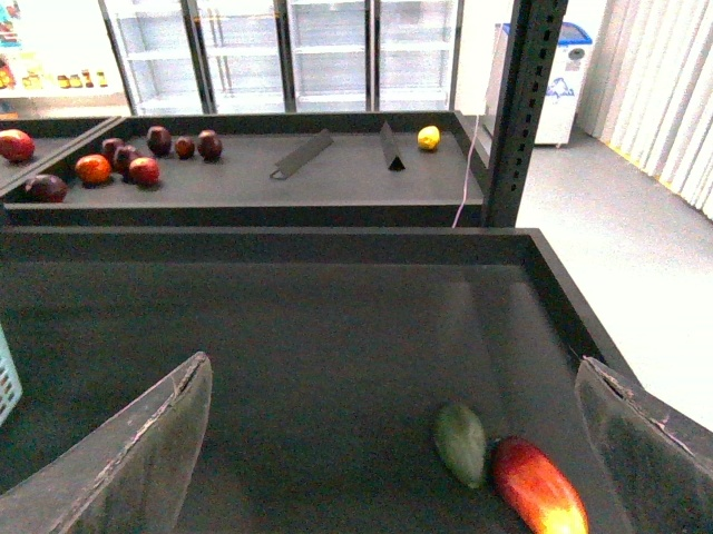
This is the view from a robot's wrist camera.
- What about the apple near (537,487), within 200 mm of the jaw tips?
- no
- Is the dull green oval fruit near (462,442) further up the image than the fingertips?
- no
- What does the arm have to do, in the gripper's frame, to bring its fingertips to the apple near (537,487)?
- 168 mm to the right, then 328 mm down, then 191 mm forward
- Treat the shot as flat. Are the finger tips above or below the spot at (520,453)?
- above
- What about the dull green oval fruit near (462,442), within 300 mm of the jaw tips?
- no
